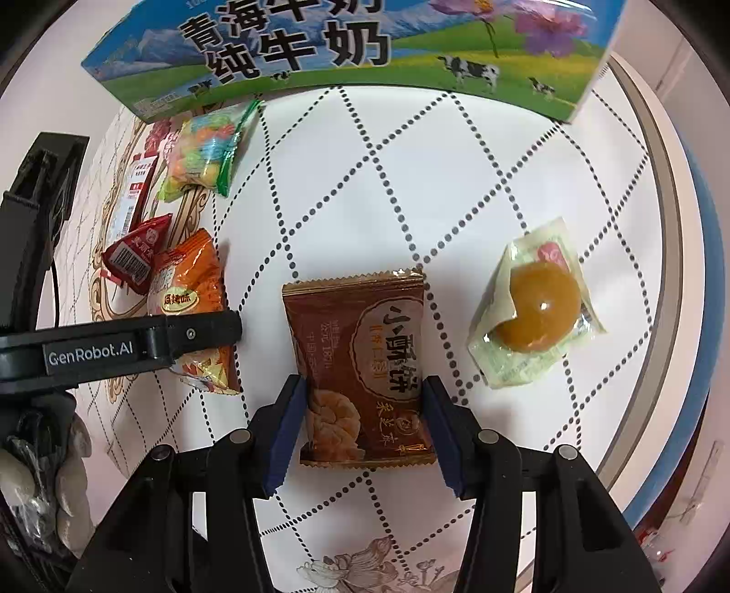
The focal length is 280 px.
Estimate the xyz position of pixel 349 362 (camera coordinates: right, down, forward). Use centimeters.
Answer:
(-0.5, 2.2, 11.1)

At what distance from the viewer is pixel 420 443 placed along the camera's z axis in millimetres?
108

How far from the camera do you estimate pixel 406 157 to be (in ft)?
0.404

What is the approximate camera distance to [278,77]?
0.127 m

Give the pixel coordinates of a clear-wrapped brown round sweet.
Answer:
(539,315)

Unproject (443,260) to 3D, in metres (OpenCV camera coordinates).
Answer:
(0.036, -0.021, 0.120)

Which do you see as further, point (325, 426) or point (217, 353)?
point (217, 353)

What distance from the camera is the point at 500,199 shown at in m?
0.111

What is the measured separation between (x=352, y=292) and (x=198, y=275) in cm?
10.3

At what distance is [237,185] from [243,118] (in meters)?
0.051

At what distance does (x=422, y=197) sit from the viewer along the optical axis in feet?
0.399

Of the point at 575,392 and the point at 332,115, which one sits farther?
the point at 332,115

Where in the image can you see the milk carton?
(347, 50)

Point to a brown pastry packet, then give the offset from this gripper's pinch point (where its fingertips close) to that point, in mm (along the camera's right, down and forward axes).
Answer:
[361,361], offset (-2, -16, -19)

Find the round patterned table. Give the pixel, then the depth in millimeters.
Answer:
(411, 183), 123 millimeters

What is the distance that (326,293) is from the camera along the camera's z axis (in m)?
0.112

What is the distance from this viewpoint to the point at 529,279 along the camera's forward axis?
0.339 feet

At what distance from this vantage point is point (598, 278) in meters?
0.103

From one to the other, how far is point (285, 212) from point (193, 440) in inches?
7.23

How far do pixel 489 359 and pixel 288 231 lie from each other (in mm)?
117
